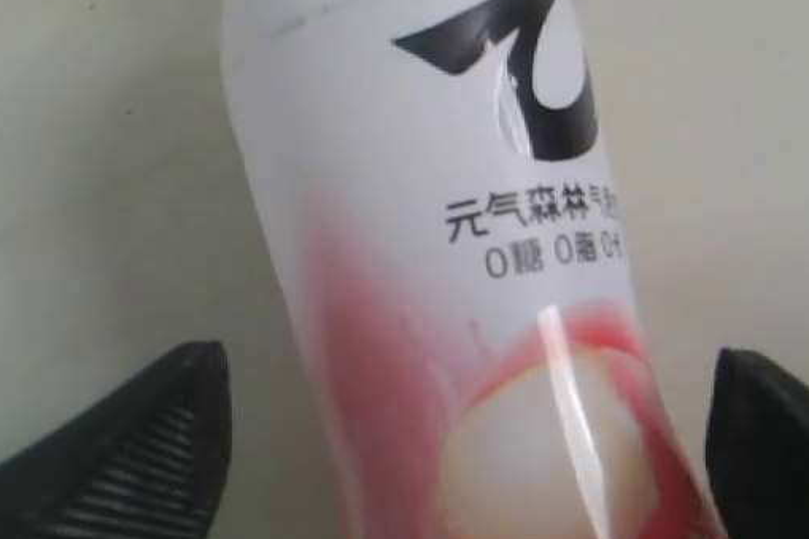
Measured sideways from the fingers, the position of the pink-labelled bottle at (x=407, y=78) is 0.4 inches to the left.
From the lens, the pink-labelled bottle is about 4.5 inches away.
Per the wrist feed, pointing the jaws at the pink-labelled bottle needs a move up.
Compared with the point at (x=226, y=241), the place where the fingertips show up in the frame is lower.
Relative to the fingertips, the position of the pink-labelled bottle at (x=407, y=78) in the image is higher.
